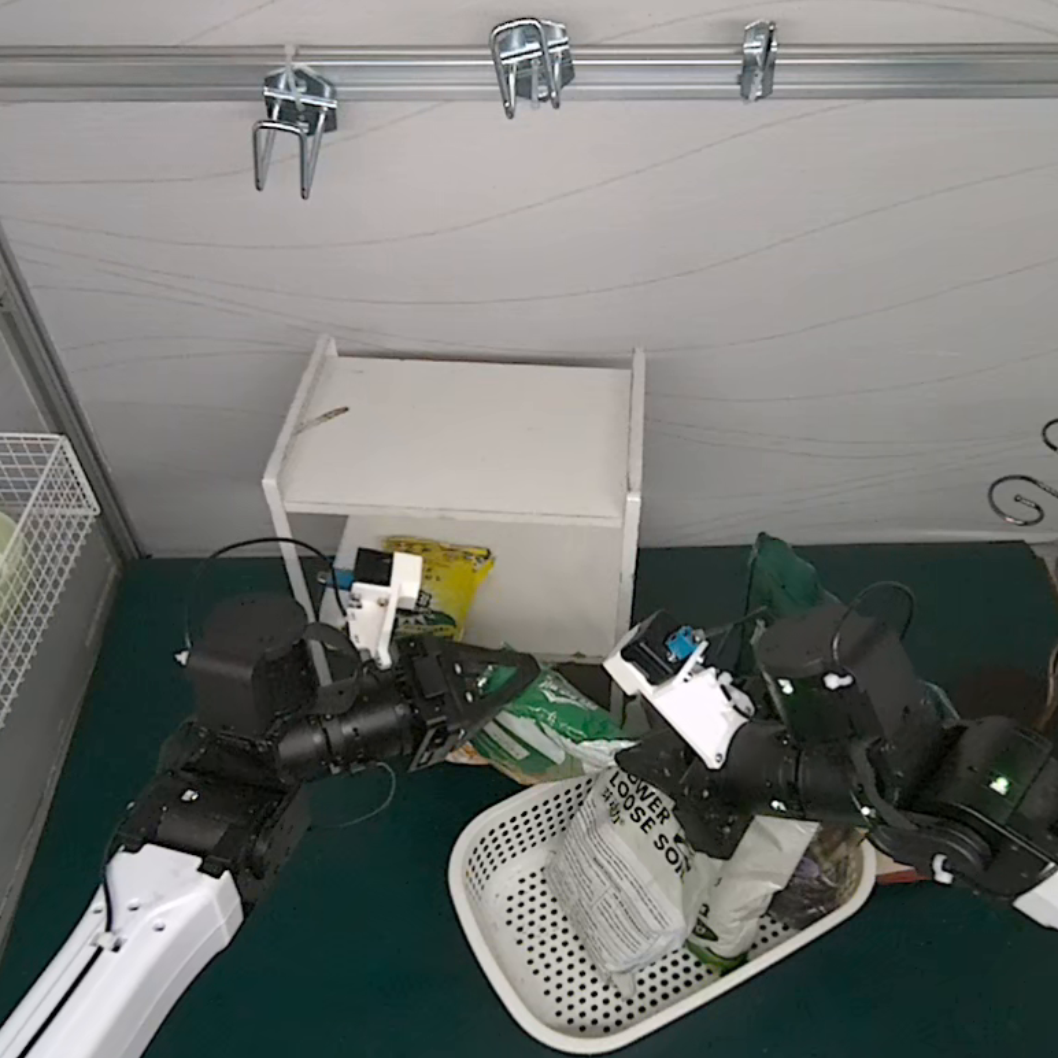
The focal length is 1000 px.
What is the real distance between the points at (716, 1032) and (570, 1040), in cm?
13.0
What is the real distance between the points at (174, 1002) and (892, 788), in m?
0.383
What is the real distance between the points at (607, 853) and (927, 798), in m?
0.408
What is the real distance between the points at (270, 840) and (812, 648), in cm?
31.0
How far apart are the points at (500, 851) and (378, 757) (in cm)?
33.9
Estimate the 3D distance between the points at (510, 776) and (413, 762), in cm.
16.7
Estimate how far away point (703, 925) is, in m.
0.846
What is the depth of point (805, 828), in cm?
56.5
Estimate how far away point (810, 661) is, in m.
0.505
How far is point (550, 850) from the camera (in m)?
0.966
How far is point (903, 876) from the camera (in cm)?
49.6
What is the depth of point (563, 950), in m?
0.910
